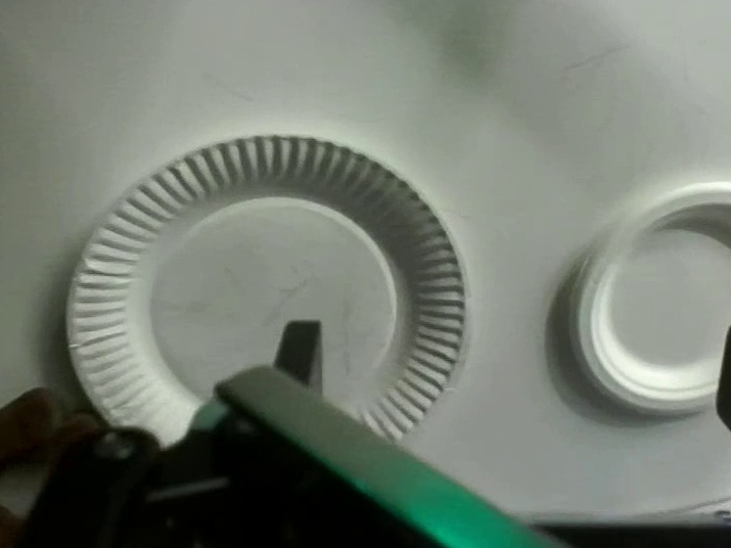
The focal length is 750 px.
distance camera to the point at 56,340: 44.2 cm
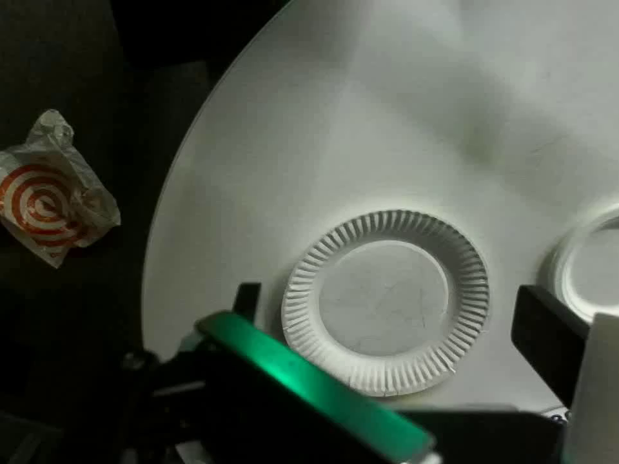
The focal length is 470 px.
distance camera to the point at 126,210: 151.2 cm
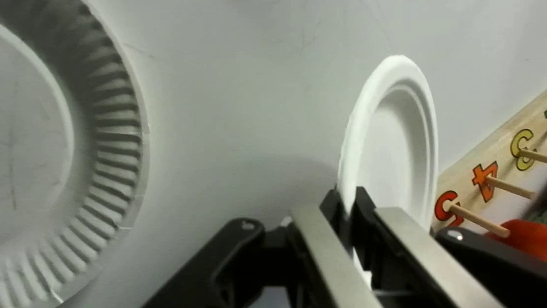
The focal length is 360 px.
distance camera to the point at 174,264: 25.9 cm
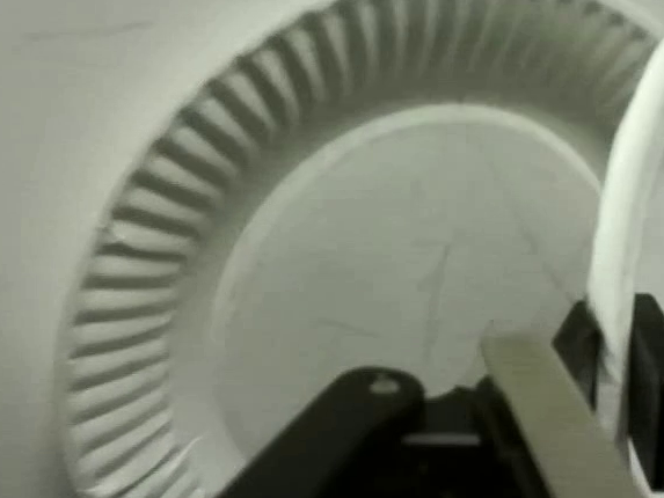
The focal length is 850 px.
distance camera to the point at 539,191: 26.5 cm
